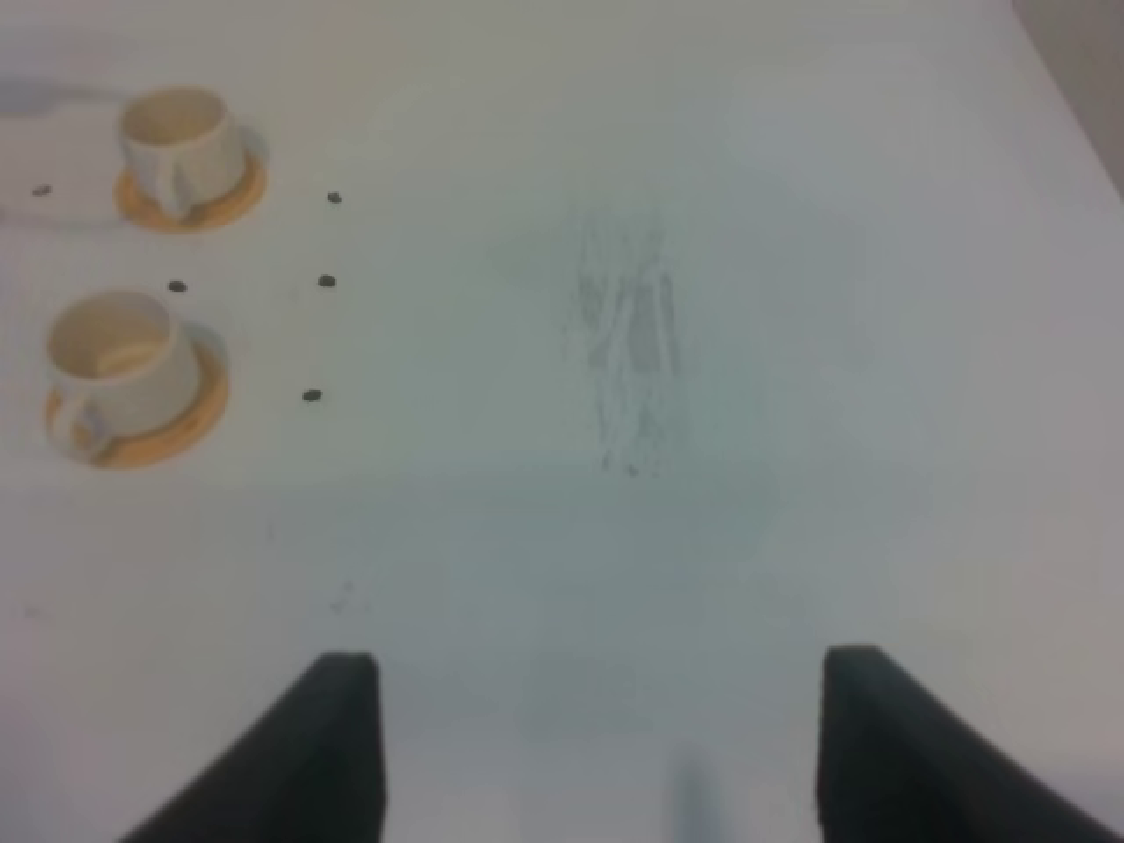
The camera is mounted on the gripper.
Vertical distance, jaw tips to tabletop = 23.6 centimeters.
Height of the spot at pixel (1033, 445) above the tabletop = 0.0 centimeters.
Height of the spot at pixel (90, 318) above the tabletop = 3.6 centimeters.
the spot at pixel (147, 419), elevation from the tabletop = 2.1 centimeters.
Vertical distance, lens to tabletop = 34.8 centimeters.
